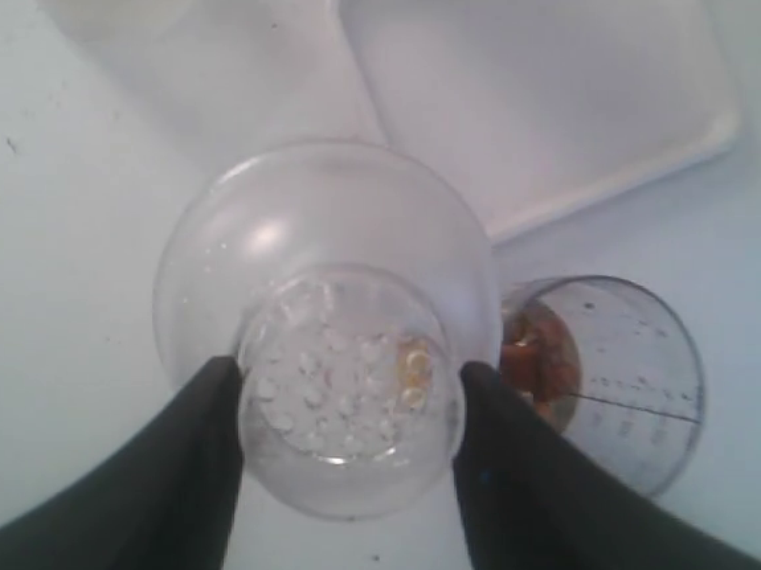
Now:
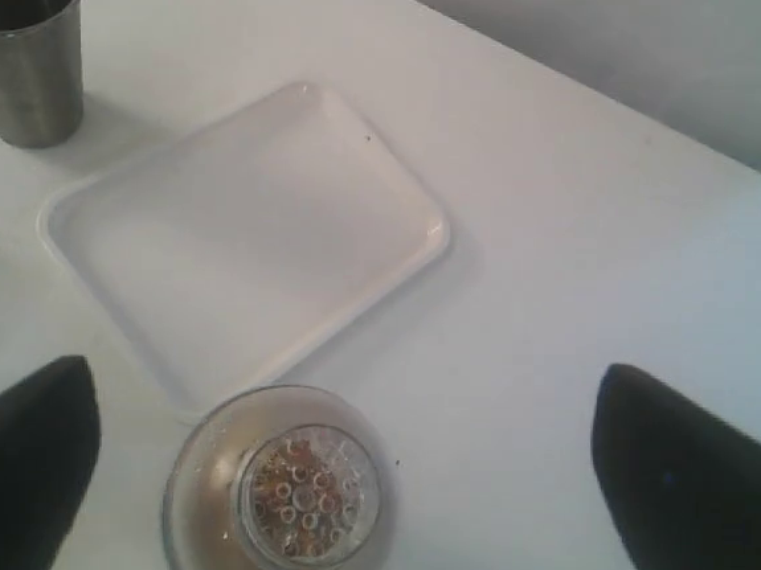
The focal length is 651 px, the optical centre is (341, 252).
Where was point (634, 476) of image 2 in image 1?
on the gripper
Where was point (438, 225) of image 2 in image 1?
[736, 121]
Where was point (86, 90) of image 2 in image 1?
out of view
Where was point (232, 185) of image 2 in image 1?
[527, 9]
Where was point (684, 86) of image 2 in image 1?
out of view
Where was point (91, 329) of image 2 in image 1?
[354, 129]
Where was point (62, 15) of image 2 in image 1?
out of view
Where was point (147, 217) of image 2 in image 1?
[432, 21]
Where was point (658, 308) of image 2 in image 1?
out of view
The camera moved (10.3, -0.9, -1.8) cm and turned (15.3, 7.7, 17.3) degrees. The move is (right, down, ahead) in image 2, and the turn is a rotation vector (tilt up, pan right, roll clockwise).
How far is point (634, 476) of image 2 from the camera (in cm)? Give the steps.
In image 1: it moves with the camera, so can't triangulate
Estimated depth ≈ 10.7 cm
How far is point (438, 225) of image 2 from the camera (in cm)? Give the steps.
In image 1: (736, 121)
Lens distortion: small
With the camera's turn undone = (736, 121) rotated by (-15.3, -7.7, -17.3) degrees = (588, 209)
Shift in x = 588 - 438 = 150 px
Pixels from centre = 588 - 341 = 247 px
Depth = (focal length · move right - pixels from centre · move ahead) / shift = (651 · 10.3 - 247 · (-1.8)) / 150 = (6705.3 - (-444.6)) / 150 = 7149.9 / 150 = 47.7 cm
